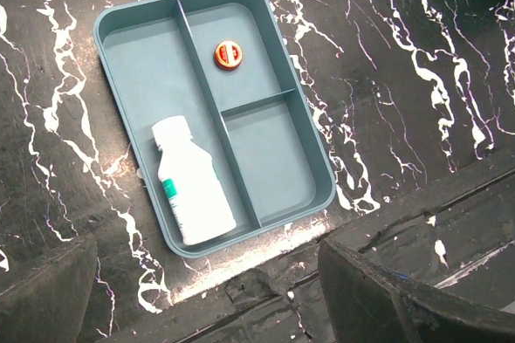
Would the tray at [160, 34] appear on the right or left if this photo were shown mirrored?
right

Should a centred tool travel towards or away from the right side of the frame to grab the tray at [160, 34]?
away from

